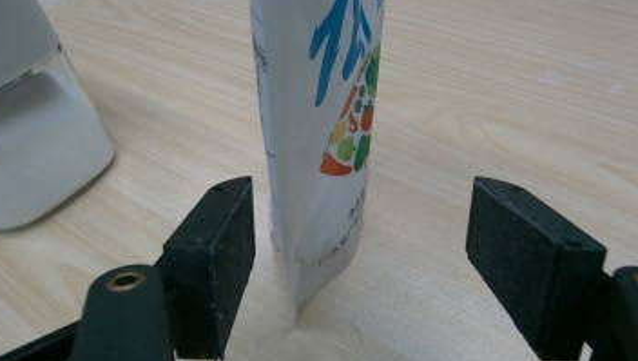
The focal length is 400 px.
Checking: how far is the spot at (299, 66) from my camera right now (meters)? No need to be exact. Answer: Approx. 0.09 m
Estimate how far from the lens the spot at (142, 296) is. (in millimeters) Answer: Approx. 61 mm
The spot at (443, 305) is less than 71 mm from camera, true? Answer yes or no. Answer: No
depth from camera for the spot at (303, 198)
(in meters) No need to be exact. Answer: Approx. 0.12 m
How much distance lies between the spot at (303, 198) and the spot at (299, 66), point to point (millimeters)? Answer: Approx. 43 mm
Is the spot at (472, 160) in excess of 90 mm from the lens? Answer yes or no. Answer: Yes
